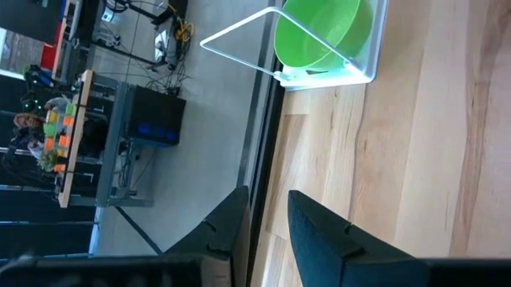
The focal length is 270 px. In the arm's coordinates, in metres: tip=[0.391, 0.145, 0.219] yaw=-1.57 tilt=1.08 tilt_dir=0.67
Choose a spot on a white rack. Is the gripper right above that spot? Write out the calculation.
White rack: pixel (356, 72)
Going straight down, the gripper lands at: (440, 238)
Error right in the image ≈ -0.026 m
Error up in the image ≈ 0.178 m
Image right, in the arm's axes = (cos(yaw), sin(yaw)) = (cos(-1.57), sin(-1.57)) = (0.001, -1.000)
Image up, in the arm's axes = (-sin(yaw), cos(yaw)) = (1.000, 0.001)
Move = error right · image right + error up · image up = -0.026 · (0.001, -1.000) + 0.178 · (1.000, 0.001) = (0.178, 0.026) m
Goal = tip + move = (0.391, 0.145) + (0.178, 0.026) = (0.569, 0.171) m
Distance to move = √(0.178² + 0.026²) = 0.180 m
Lined up (within 0.02 m)? 0.180 ≥ 0.02, so no
